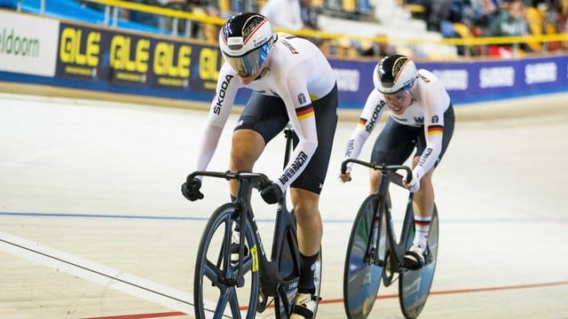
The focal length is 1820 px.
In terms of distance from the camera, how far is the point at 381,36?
95.8ft

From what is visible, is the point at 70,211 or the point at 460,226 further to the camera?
the point at 460,226

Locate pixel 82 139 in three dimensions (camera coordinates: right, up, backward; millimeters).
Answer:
(-1799, 179, -16328)

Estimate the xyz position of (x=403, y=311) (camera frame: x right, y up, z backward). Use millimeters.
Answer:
(599, -764, -9156)

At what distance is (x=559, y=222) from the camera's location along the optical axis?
15844 mm

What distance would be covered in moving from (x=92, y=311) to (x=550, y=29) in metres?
28.8

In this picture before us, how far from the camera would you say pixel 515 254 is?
13.0 meters

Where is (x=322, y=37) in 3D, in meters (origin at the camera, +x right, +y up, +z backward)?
(0.56, 1.76, -26.37)

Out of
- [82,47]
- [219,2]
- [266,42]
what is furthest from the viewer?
[219,2]

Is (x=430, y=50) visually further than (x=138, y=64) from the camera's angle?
Yes

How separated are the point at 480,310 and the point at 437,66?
768 inches

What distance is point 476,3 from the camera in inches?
1372

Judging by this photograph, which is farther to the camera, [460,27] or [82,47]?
[460,27]

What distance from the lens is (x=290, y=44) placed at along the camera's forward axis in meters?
7.29

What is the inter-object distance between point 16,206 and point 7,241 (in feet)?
5.85

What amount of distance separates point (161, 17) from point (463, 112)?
8152mm

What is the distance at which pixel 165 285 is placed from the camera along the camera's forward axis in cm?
866

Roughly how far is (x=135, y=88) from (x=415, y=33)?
39.8 ft

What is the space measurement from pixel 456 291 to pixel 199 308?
4.62m

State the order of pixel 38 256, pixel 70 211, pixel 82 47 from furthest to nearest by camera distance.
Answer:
pixel 82 47
pixel 70 211
pixel 38 256

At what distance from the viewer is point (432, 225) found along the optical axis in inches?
386

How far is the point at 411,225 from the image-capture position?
31.1 feet

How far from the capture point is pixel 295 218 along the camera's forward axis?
7.68 meters
